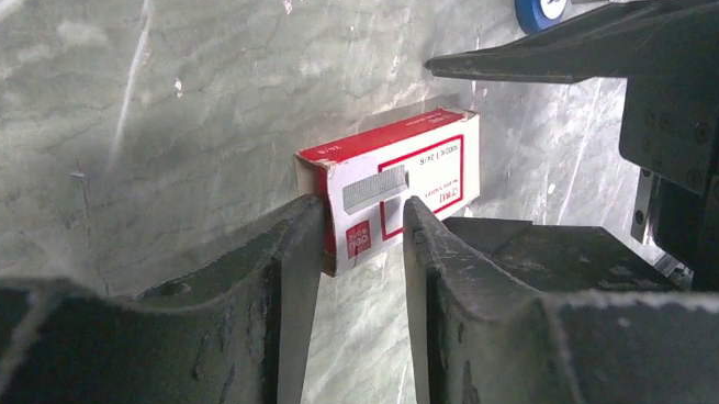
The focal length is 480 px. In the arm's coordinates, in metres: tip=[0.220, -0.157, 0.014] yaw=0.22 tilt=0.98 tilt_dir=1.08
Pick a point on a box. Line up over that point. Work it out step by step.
Box: pixel (411, 157)
Going straight down, the gripper lands at: (360, 204)
Gap right in the image: about 0.022 m
Gap up in the image: about 0.011 m
Image right, in the arm's axes = (cos(yaw), sin(yaw)) = (cos(0.22), sin(0.22)) = (0.976, 0.218)
Image up, in the arm's axes = (-sin(yaw), cos(yaw)) = (-0.218, 0.976)
Move = gap right * image right + gap up * image up = 0.022 * (0.976, 0.218) + 0.011 * (-0.218, 0.976) = (0.019, 0.016) m
Target = tip + move = (0.220, -0.157) + (0.019, 0.016) = (0.239, -0.141) m
Length of the move = sqrt(0.019^2 + 0.016^2) = 0.025 m
Lined up already (within 0.02 m)? 0.025 >= 0.02, so no
